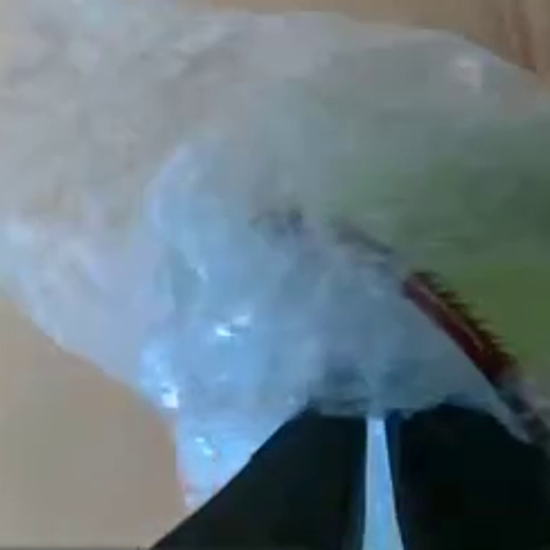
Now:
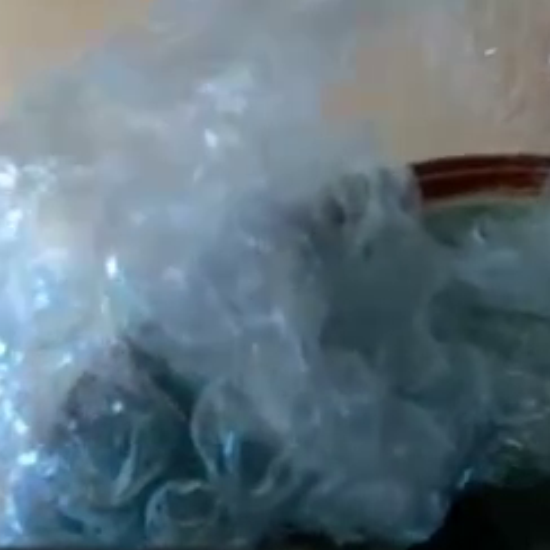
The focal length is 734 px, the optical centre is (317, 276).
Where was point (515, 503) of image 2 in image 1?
on the gripper
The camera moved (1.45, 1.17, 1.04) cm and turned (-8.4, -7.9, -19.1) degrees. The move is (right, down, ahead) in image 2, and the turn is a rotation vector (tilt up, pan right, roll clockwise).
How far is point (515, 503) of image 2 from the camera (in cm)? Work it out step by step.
Same point in image 1: it moves with the camera, so can't triangulate
Estimated depth ≈ 6.5 cm
